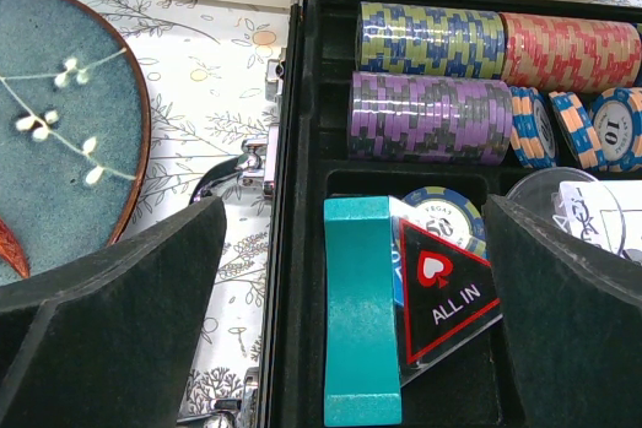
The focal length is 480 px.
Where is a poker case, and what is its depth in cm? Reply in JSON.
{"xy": [468, 395], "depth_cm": 17.6}
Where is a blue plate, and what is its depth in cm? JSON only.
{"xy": [60, 180], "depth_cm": 19.8}
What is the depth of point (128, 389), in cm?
8.8
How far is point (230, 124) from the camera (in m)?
0.24
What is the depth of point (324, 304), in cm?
17.4
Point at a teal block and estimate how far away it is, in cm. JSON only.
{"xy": [361, 364], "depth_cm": 16.1}
